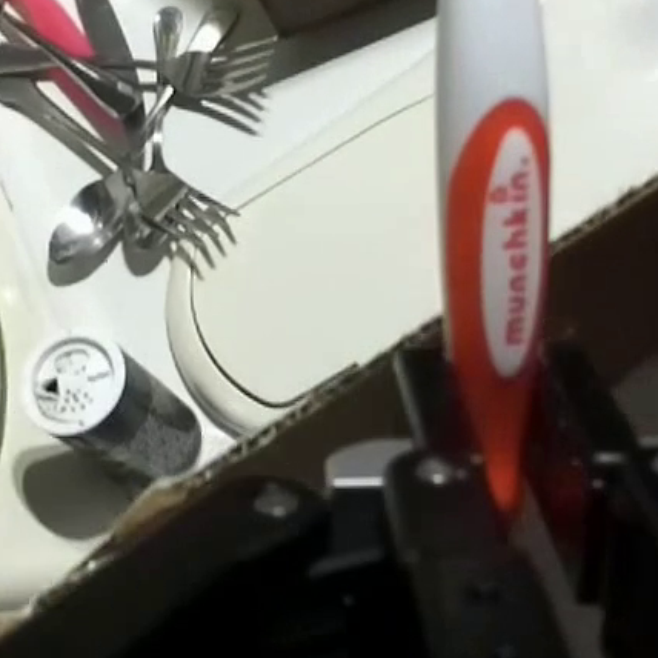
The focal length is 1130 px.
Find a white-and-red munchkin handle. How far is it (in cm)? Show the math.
Position in the image: (494, 152)
Opposite edges: (439, 177), (548, 174)
Apparent span = √((548 − 439)² + (177 − 174)²) = 109 px
Real span ≈ 1.5 cm
Distance from the camera = focal length × real span / apparent span = 1130 × 1.5 / 109 = 15.6 cm
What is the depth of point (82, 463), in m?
0.50
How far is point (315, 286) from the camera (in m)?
0.48
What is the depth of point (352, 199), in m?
0.49
